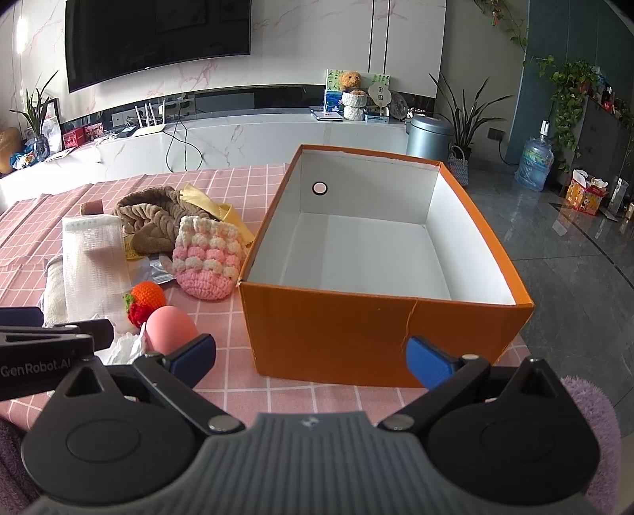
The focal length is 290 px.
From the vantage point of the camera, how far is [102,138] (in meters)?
1.40

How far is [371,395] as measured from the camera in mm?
247

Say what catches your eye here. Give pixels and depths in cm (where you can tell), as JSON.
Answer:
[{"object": "empty orange box", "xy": [380, 317], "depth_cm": 19.1}, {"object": "purple fluffy mat", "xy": [594, 416]}]

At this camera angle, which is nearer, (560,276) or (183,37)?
(560,276)

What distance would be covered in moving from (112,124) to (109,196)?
1.48m

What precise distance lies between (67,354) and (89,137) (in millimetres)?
2169

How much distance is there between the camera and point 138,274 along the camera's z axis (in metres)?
0.32

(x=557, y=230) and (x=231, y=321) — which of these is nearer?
(x=231, y=321)

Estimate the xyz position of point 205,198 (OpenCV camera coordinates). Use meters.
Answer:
(-0.156, -0.100, 0.404)

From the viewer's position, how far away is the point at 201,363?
110 mm

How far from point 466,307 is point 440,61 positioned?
78.74 inches

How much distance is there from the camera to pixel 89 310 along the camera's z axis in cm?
26.2

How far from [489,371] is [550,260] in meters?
1.54

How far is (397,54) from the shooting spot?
4.693 ft

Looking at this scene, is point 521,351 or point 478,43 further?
point 478,43

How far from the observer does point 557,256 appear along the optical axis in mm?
1171

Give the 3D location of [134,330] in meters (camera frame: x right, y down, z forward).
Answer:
(-0.197, 0.070, 0.281)

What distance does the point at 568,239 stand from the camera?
1308 mm
